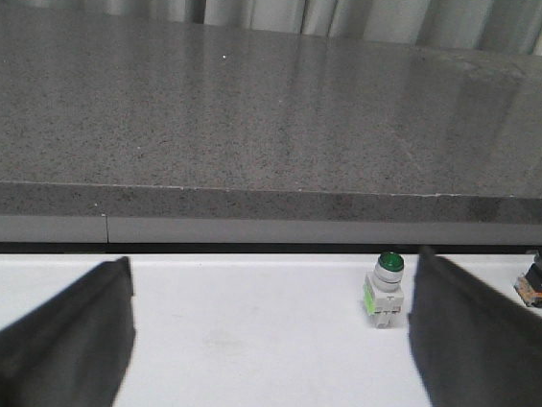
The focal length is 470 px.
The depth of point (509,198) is 558 mm.
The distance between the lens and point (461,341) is 91 mm.
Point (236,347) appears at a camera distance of 453 mm.
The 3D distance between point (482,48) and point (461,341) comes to 1278 mm.
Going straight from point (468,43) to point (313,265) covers 900 mm.
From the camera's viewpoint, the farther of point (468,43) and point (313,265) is point (468,43).
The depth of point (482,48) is 1191 mm.
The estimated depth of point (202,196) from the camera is 494 mm.
